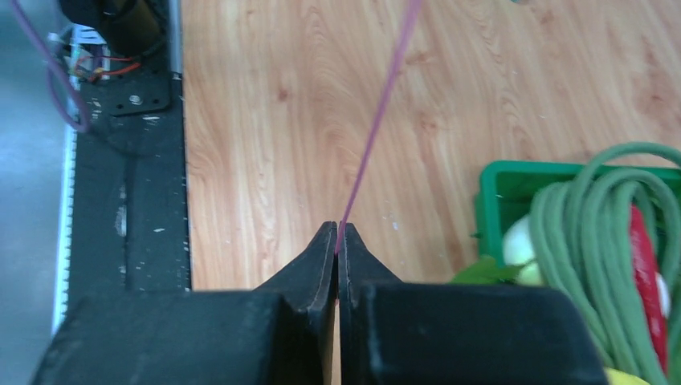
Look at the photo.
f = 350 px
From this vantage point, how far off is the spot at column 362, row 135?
39.0 centimeters
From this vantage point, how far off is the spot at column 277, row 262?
34.8 centimeters
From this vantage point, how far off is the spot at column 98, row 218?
35.6 centimeters
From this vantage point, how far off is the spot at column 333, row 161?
38.1 centimeters
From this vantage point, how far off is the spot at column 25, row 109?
39.4 centimeters
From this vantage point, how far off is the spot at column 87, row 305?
3.4 centimeters
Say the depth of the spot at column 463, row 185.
37.3 centimeters
